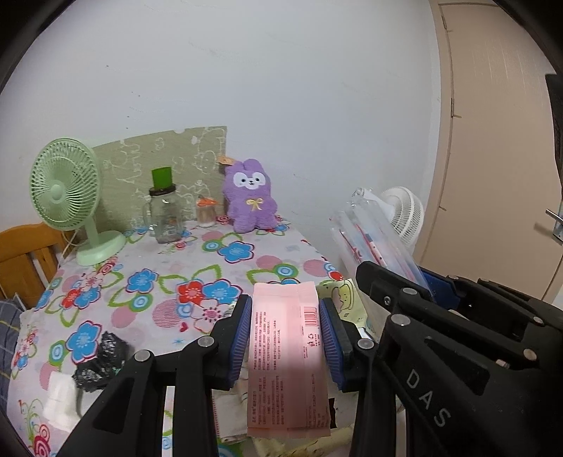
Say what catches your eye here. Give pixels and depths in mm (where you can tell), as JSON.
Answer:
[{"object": "counter", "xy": [147, 281], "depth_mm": 363}, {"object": "clear plastic pack", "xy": [369, 239]}, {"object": "pink packet", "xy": [287, 355], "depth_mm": 98}]

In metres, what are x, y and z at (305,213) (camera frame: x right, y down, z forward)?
(0.079, -0.118, 0.790)

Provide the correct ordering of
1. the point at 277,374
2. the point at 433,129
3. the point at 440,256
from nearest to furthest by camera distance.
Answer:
the point at 277,374 → the point at 433,129 → the point at 440,256

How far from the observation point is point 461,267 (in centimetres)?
82.1

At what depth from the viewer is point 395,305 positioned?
0.267 ft

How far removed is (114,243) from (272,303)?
554 mm

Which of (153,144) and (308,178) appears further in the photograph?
(308,178)

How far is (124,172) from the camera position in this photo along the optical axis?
1.581 ft

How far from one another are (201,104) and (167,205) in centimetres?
30.7

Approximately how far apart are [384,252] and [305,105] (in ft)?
2.15

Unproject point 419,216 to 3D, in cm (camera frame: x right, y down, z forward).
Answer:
(44.9, -9.7, 61.3)

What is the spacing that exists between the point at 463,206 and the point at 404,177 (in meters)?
0.35

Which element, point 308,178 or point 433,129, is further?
point 433,129

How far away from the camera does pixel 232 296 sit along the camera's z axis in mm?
352

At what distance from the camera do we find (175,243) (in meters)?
0.50

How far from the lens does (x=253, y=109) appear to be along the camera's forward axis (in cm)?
55.1

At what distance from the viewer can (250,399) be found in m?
0.08

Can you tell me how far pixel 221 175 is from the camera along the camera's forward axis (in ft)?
2.02
